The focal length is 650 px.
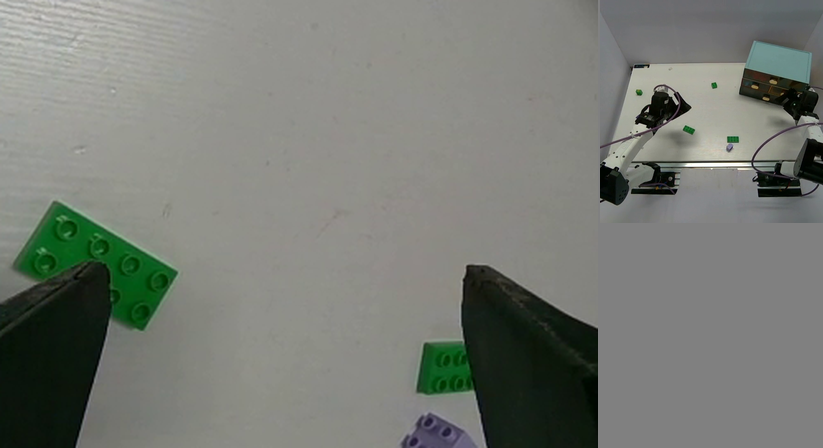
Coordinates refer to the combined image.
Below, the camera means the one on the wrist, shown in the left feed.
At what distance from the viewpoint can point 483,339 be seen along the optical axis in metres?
0.130

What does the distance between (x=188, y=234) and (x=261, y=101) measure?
7.5cm

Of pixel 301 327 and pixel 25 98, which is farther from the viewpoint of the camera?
pixel 301 327

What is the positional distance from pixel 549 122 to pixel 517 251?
93 millimetres

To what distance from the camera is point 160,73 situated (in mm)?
291

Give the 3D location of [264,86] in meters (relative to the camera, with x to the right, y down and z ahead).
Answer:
(-0.017, -0.069, 0.321)

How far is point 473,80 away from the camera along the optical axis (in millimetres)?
403

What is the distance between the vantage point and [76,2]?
10.50 inches

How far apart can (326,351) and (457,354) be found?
0.102 meters

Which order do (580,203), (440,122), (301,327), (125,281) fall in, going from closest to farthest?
1. (125,281)
2. (301,327)
3. (440,122)
4. (580,203)

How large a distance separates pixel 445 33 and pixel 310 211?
13.9 centimetres

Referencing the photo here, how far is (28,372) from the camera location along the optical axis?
0.110m

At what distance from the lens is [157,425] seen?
0.317 m

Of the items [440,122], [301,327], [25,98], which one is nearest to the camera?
[25,98]

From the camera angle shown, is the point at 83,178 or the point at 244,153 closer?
the point at 83,178

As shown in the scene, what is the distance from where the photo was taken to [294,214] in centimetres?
34.3

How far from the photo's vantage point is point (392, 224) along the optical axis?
38.2 cm

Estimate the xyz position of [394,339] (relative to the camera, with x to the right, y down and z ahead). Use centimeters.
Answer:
(5.8, 7.1, 39.7)

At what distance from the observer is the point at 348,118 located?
35.3 centimetres

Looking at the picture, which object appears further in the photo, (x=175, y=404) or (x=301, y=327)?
(x=301, y=327)

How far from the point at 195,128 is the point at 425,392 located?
225mm

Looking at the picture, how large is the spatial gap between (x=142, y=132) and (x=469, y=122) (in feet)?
0.696

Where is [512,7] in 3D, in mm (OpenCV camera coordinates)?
(139, -140, 413)
